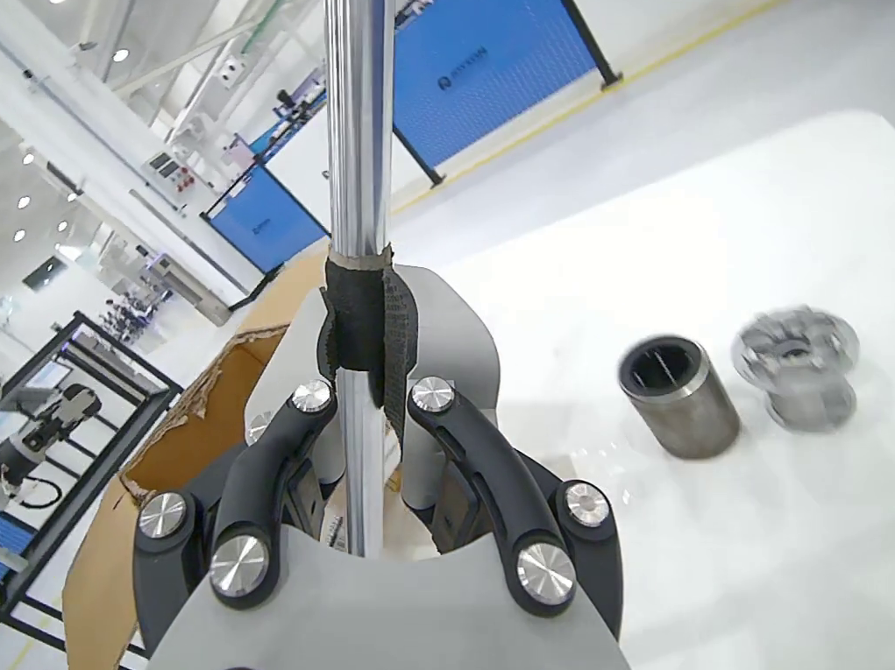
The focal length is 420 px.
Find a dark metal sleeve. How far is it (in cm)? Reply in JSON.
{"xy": [678, 398], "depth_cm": 22.9}
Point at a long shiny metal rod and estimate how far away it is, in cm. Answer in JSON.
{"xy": [358, 51], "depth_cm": 9.0}
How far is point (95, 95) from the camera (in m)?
3.859
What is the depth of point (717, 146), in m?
1.555
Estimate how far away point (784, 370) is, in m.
0.219
